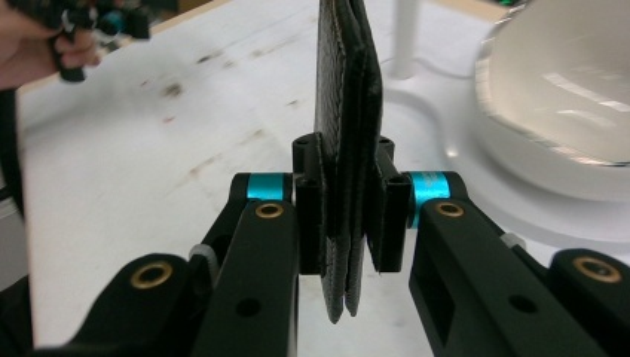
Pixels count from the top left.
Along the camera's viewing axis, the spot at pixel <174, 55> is 43.7 cm out.
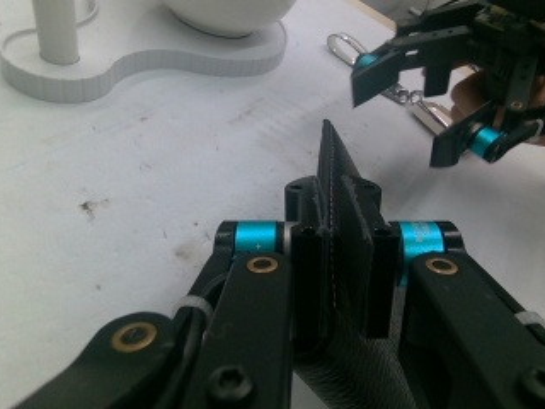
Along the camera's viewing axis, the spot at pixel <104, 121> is 22.6 cm out.
